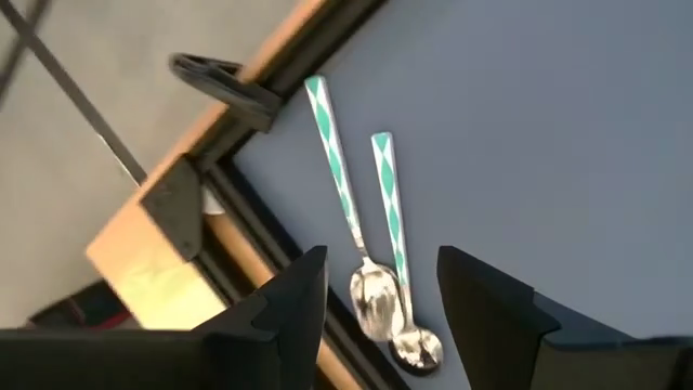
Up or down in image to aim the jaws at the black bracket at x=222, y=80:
up
